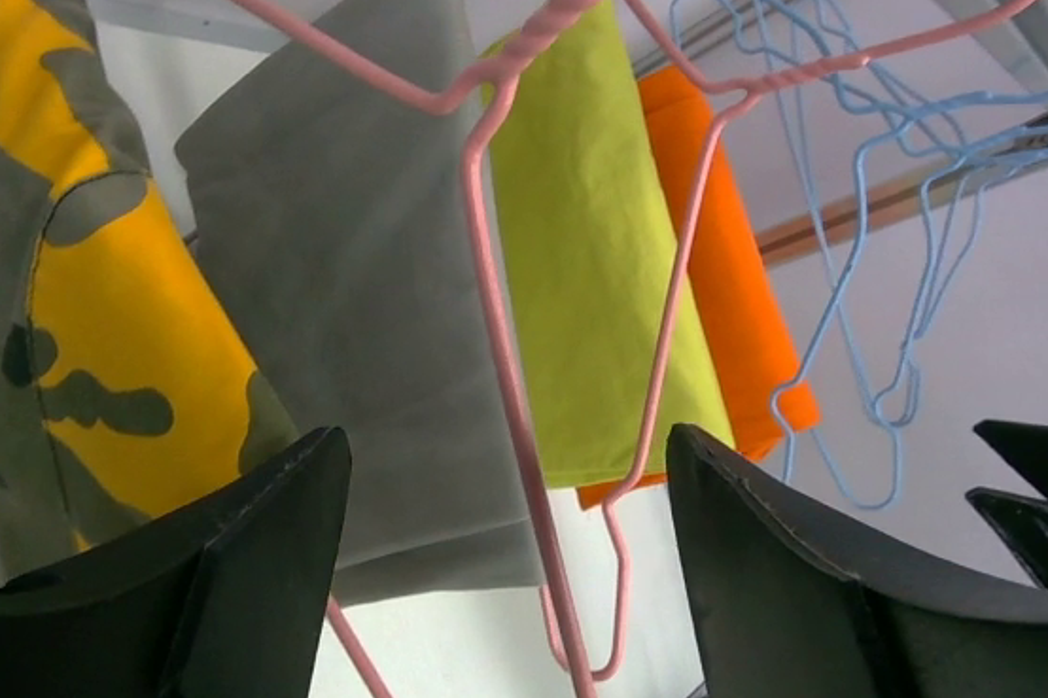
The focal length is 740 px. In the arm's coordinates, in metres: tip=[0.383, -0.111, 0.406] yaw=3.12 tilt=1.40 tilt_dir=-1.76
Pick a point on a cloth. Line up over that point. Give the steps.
Cloth: at (84, 384)
Where the gripper would land: (32, 608)
Error right in the picture ≈ -0.051 m (as if seen from straight overhead; perspective puts the point's pixel right of the landing spot)
Error up in the picture ≈ 0.042 m
Picture right, in the arm's axes = (cos(yaw), sin(yaw)) = (cos(3.12), sin(3.12)) = (-1.000, 0.022)
Picture up, in the arm's axes = (-sin(yaw), cos(yaw)) = (-0.022, -1.000)
Move = error right * picture right + error up * picture up = -0.051 * (-1.000, 0.022) + 0.042 * (-0.022, -1.000) = (0.050, -0.043) m
Target = tip + move = (0.383, -0.111) + (0.050, -0.043) = (0.433, -0.154) m
Distance to move = sqrt(0.050^2 + (-0.043)^2) = 0.066 m
Lined up before moving (within 0.02 m)? 0.066 >= 0.02, so no
